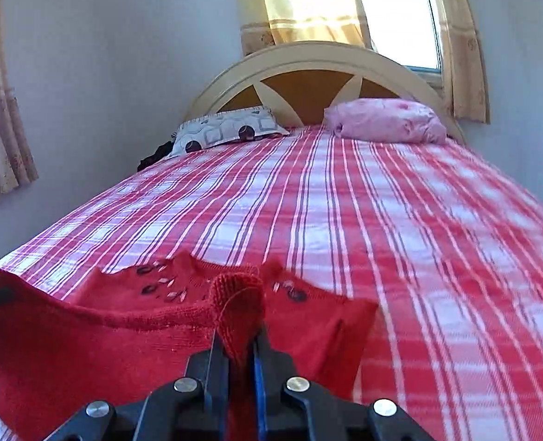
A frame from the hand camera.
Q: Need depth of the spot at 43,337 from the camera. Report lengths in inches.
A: 6.3 inches
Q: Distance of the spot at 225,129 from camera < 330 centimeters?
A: Yes
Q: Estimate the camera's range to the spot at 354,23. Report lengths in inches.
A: 54.7 inches
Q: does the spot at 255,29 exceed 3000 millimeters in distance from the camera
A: No
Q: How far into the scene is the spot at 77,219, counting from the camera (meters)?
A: 0.716 meters
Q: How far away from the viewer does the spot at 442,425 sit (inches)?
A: 6.2 inches
